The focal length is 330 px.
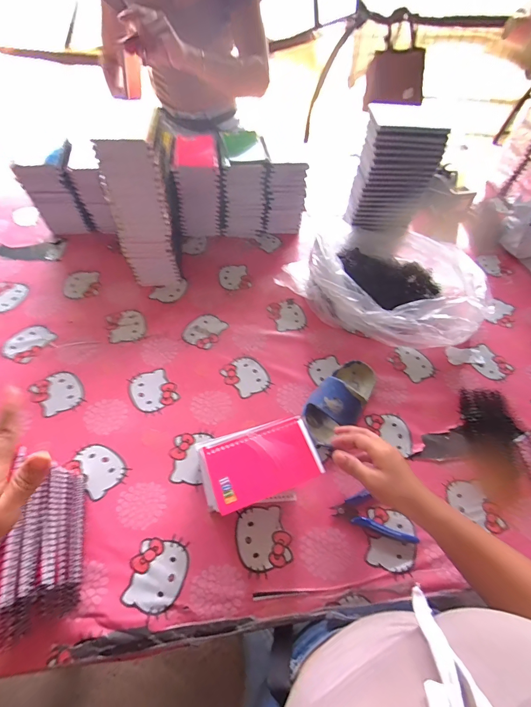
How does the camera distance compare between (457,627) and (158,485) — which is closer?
(457,627)

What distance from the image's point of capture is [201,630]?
1.304ft

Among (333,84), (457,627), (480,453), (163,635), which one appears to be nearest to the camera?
(457,627)

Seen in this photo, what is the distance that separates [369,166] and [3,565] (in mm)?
772

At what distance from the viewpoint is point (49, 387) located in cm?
56.3

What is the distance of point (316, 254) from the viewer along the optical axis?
2.160ft

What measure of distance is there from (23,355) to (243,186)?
548 mm

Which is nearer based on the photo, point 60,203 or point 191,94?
point 60,203

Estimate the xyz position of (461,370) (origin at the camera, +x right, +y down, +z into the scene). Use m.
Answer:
(0.380, 0.034, 0.636)

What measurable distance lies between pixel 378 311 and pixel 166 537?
0.49 metres

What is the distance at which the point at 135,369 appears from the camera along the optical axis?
591mm

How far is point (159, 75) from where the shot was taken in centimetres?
97.3

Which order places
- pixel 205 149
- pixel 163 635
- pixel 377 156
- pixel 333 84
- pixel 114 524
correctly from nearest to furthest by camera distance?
pixel 163 635
pixel 114 524
pixel 377 156
pixel 205 149
pixel 333 84

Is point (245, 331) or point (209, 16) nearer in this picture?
point (245, 331)

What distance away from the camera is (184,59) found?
738 millimetres

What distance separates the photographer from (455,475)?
515 millimetres

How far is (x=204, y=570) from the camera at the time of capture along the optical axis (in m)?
0.43

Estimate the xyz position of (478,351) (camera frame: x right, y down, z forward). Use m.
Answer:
(0.430, -0.005, 0.662)

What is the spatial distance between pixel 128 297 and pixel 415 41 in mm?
1803

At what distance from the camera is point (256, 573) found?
43.3 centimetres

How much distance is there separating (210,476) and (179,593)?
0.16 m

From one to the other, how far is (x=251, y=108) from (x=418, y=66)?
81.6 cm

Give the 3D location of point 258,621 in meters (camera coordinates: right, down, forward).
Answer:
(-0.009, 0.331, 0.405)
